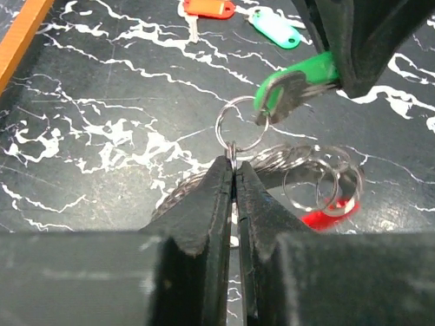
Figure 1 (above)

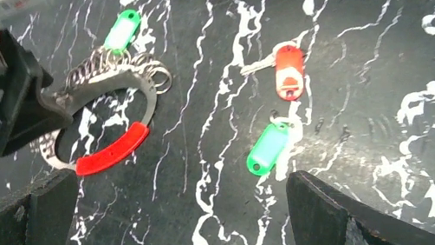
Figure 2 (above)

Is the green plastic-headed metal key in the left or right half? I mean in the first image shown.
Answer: Right
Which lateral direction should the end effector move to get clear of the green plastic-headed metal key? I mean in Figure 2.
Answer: Right
